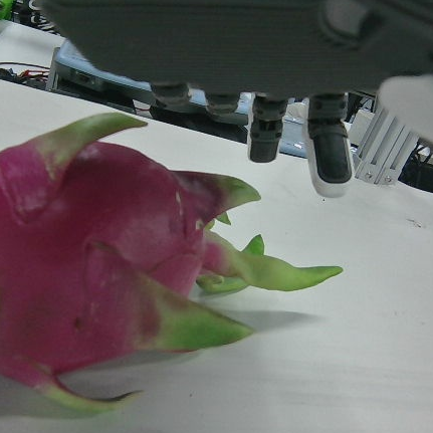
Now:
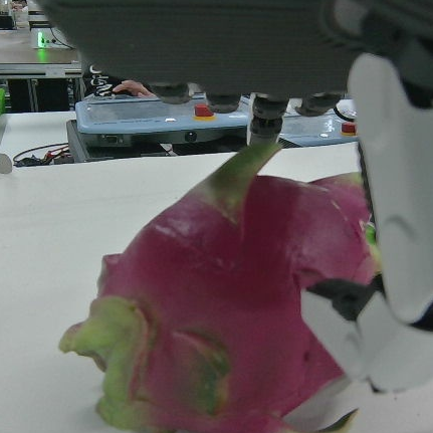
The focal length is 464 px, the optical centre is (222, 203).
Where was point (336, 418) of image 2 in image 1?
[120, 393]
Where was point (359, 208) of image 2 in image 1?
[205, 208]
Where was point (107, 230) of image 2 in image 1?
hidden
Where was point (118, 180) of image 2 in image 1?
[63, 117]
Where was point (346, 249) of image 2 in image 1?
[161, 240]
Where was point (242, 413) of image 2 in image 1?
[2, 354]
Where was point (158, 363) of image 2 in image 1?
out of view
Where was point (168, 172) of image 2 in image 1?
hidden
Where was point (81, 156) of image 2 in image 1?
[49, 84]
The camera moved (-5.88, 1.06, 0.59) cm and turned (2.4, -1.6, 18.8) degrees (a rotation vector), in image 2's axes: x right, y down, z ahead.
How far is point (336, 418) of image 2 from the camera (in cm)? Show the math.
Same point in image 1: (120, 393)
Lens distortion: small
With the camera's turn undone = (120, 393) rotated by (-2.4, 1.6, -18.8) degrees = (202, 436)
Shift in x = 202 - 336 = -134 px
Pixels from centre = 202 - 222 = -20 px
Depth = (focal length * move right - pixels from centre * move ahead) / shift = (464 * (-5.88) - (-20) * 0.59) / (-134) = (-2728.32 - (-11.8)) / (-134) = -2716.52 / (-134) = 20.3 cm
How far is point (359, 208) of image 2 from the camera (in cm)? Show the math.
Same point in image 1: (205, 208)
Lens distortion: small
With the camera's turn undone = (205, 208) rotated by (-2.4, 1.6, -18.8) degrees = (223, 230)
Shift in x = 223 - 359 = -136 px
Pixels from centre = 223 - 222 = 1 px
Depth = (focal length * move right - pixels from centre * move ahead) / shift = (464 * (-5.88) - 1 * 0.59) / (-136) = (-2728.32 - 0.59) / (-136) = -2728.91 / (-136) = 20.1 cm
